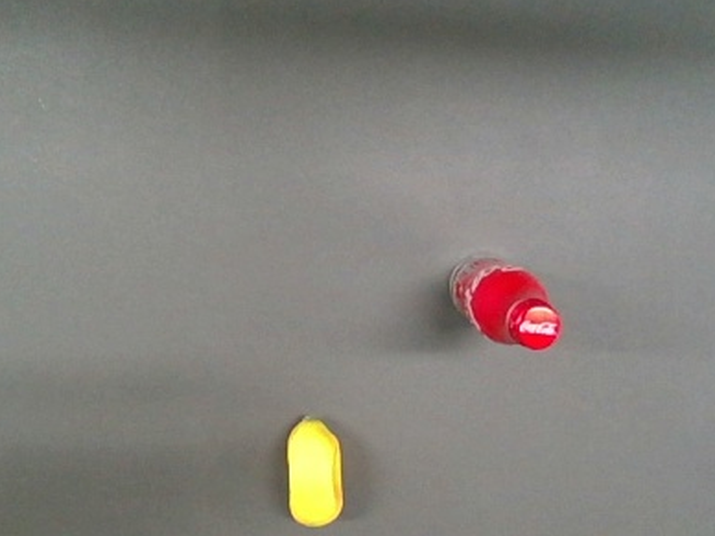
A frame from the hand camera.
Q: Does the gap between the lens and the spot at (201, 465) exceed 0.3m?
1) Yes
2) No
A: 1
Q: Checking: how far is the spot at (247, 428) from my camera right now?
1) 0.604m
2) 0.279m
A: 1
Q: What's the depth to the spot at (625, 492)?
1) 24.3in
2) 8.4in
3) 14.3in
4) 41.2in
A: 1
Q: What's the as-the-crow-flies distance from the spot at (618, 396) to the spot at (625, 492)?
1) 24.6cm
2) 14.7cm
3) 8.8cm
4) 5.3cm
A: 3
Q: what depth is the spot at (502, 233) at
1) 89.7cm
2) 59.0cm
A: 2
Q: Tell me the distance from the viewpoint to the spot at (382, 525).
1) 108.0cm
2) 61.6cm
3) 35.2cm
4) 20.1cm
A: 2
